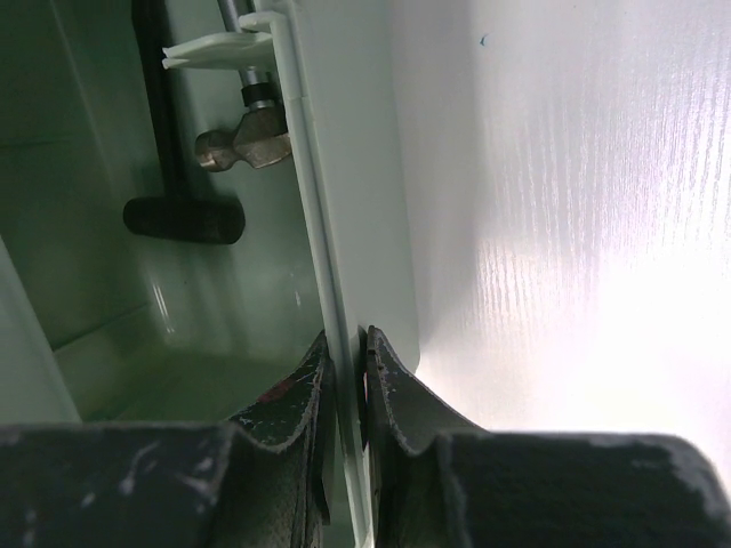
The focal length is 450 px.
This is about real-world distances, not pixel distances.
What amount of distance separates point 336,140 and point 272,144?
0.09 m

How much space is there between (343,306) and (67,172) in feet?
0.69

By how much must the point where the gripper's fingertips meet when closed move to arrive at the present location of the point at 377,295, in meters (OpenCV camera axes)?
(0.008, -0.014, 0.000)

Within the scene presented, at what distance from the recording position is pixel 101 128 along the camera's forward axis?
9.90 inches

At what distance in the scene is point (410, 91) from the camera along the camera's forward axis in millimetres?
187

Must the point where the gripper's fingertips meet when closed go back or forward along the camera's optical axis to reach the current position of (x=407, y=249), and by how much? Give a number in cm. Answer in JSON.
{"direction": "forward", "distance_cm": 5.4}

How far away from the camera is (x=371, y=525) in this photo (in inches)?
5.39

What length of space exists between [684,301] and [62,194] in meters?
0.30

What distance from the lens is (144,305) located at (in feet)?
0.94

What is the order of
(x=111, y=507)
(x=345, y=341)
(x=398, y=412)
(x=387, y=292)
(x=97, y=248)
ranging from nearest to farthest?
(x=111, y=507) < (x=398, y=412) < (x=345, y=341) < (x=387, y=292) < (x=97, y=248)

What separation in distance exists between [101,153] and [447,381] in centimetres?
23.2

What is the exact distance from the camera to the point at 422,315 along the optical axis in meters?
0.23

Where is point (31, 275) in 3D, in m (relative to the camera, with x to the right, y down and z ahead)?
(-0.171, -0.001, 0.226)

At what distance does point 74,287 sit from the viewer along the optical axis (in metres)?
0.25

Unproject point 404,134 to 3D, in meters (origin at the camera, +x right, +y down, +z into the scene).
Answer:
(0.017, -0.063, 0.195)

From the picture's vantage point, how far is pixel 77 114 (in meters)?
0.24

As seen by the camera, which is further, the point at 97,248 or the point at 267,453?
the point at 97,248

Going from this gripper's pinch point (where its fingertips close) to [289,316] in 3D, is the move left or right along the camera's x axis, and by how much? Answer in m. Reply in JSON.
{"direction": "left", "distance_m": 0.039}

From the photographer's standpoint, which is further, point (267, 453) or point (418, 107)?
point (418, 107)

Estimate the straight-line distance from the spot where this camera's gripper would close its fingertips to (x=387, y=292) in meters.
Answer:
0.02

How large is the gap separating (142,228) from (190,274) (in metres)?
0.04

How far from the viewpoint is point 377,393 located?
3.67 inches

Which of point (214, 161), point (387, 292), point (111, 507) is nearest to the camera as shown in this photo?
point (111, 507)

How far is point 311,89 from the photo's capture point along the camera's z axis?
9.3 cm

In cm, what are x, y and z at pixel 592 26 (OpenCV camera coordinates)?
(8.0, -8.8, 15.5)

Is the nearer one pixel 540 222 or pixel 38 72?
pixel 540 222
